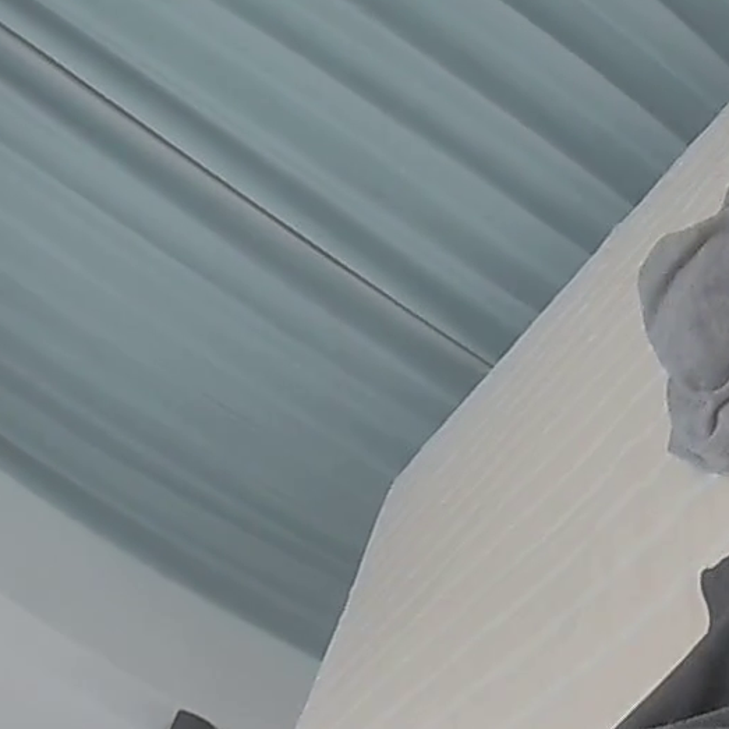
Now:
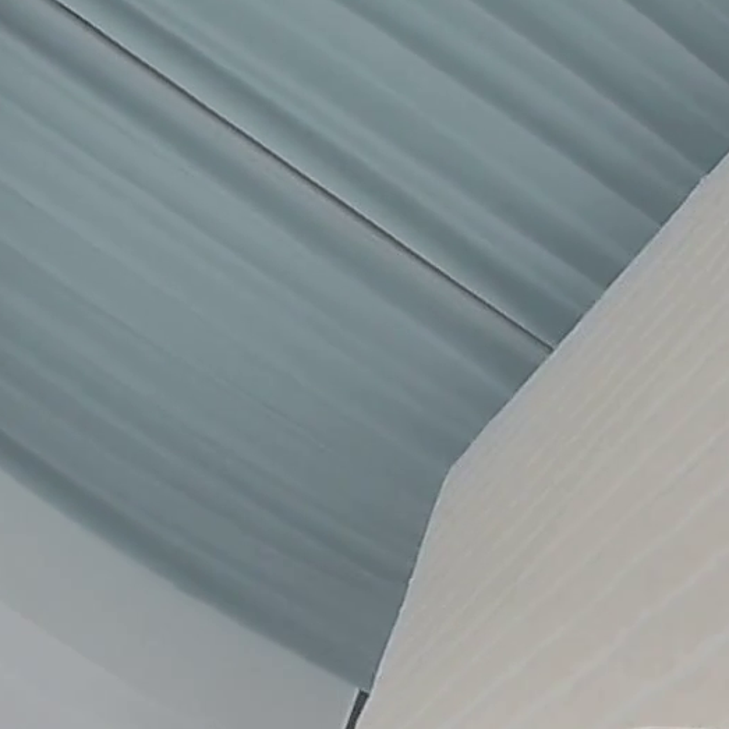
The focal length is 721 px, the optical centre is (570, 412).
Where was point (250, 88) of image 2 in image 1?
[202, 121]
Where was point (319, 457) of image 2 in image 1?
[282, 457]
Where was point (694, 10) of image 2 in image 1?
[622, 48]
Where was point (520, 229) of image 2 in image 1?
[459, 254]
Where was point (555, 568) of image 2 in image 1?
[434, 619]
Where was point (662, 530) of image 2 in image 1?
[499, 611]
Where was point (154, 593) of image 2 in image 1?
[135, 576]
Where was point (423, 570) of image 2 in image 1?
[360, 582]
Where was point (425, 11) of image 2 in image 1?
[363, 50]
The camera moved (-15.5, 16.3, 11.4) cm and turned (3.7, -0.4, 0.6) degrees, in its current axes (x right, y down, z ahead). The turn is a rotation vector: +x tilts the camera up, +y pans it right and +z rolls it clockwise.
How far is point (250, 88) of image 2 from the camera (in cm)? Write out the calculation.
Same point in image 1: (202, 121)
Lens distortion: too large to triangulate
Estimated depth: about 156.4 cm
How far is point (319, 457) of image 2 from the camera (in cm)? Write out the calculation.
Same point in image 1: (282, 457)
Lens distortion: too large to triangulate
Estimated depth: about 210.2 cm
